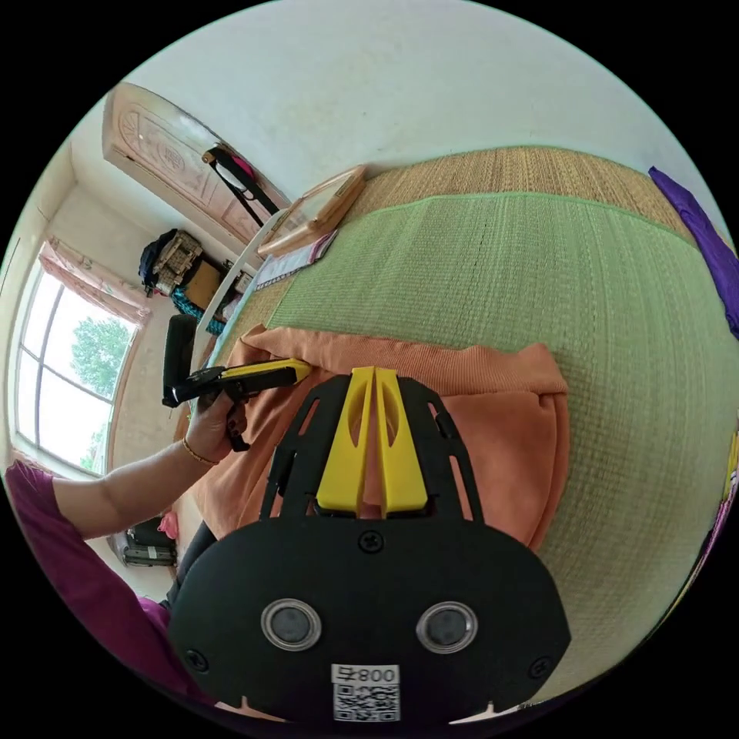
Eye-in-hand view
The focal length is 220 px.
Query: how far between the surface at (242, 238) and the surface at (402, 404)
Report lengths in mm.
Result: 1920 mm.
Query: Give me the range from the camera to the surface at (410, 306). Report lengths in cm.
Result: 28.4 cm.
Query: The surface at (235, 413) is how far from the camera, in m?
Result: 0.226 m.
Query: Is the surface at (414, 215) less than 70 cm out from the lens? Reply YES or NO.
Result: YES.
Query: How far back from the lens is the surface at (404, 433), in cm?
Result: 8.2 cm.
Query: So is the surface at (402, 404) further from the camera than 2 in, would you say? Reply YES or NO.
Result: YES.
